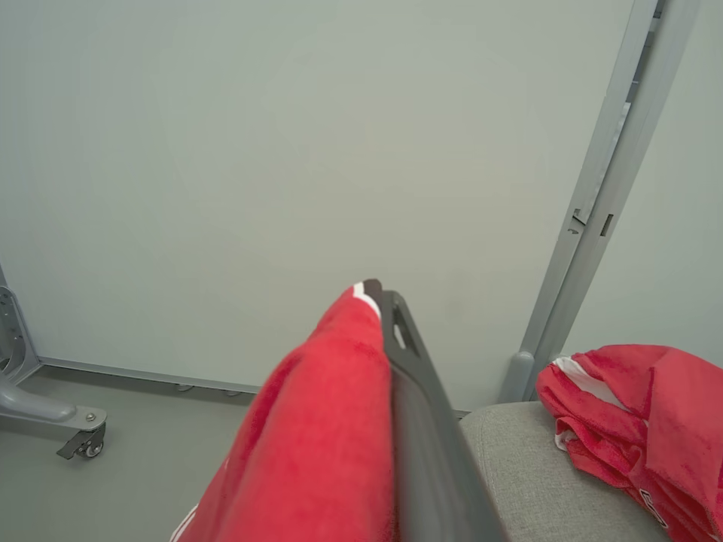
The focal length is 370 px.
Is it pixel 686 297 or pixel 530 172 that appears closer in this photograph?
pixel 530 172

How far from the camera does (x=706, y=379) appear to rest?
0.282 m

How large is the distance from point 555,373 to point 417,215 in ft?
0.947

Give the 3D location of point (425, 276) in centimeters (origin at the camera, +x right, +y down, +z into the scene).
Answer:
(10.7, 1.0, 60.9)

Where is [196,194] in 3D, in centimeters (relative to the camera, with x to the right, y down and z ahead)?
(-25.6, -11.9, 57.3)

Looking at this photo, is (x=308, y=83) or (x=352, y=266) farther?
(x=352, y=266)

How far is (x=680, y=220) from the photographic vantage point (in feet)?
1.762

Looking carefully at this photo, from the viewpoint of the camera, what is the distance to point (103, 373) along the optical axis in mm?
817

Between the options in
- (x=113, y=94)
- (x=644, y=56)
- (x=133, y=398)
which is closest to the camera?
(x=644, y=56)

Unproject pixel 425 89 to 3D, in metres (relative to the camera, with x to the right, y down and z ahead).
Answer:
(0.087, -0.244, 0.492)

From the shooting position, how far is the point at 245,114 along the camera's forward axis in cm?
51.8

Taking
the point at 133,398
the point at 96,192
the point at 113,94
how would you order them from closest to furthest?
1. the point at 113,94
2. the point at 96,192
3. the point at 133,398

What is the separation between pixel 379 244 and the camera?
59.0 cm

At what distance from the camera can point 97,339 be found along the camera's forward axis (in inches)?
27.94

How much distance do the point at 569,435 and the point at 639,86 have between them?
462mm

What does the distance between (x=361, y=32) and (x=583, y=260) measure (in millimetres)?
472

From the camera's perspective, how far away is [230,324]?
2.207ft

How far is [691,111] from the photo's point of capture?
47.6cm

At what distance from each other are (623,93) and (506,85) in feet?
0.526

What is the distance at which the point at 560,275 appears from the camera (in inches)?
23.41

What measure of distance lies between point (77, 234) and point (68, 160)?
12.5 centimetres

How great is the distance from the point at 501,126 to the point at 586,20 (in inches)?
6.15

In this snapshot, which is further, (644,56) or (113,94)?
(113,94)
